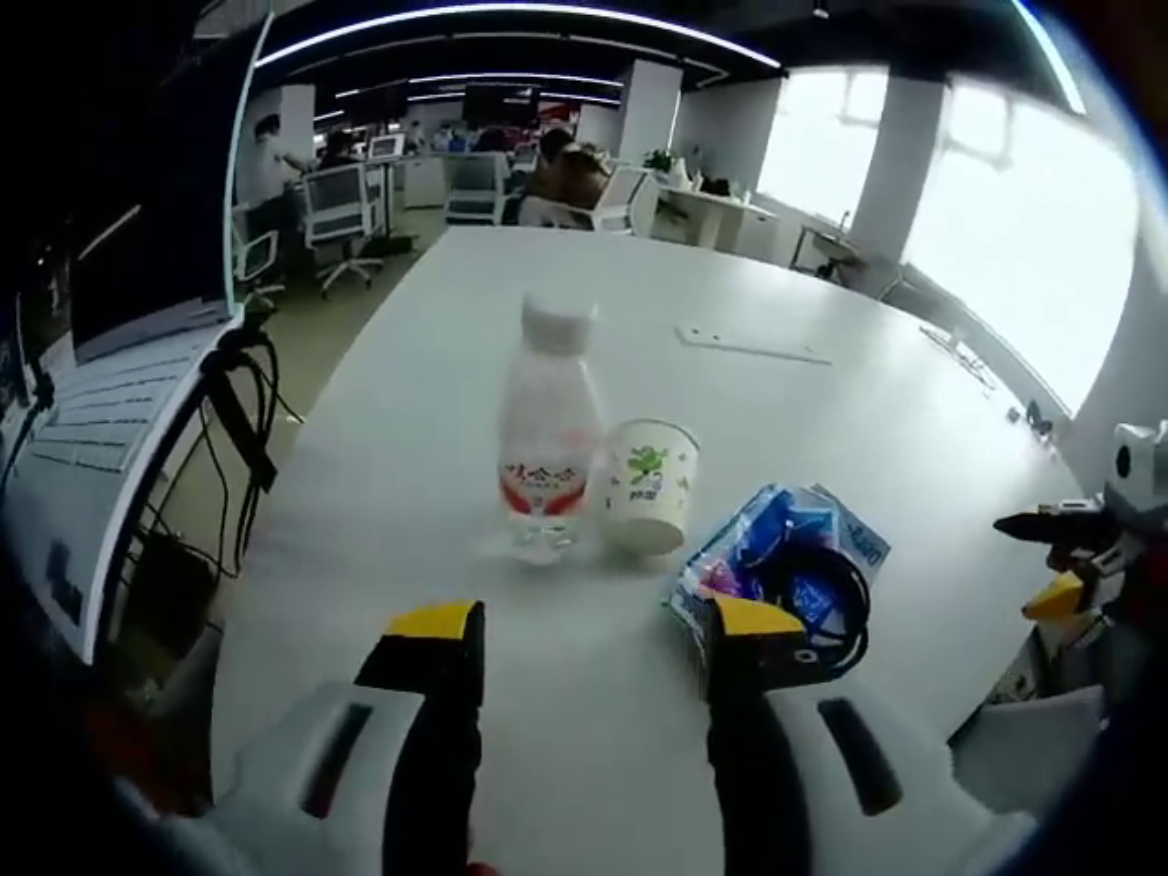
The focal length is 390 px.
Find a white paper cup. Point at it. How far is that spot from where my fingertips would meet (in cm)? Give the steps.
Where the fingertips would meet: pixel (588, 583), depth ≈ 12.4 cm
White paper cup: pixel (650, 469), depth ≈ 25.0 cm
Forward = object depth − fingertip depth = 25.0 − 12.4 = 12.6 cm
Right of the fingertips ≈ 3.8 cm
Down from the fingertips ≈ -2.8 cm
Total distance = √(forward² + right² + down²) = √(12.6² + 3.8² + (-2.8)²) = 13.5 cm
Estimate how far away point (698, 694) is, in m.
0.19
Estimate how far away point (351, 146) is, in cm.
172.9
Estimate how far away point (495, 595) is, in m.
0.23
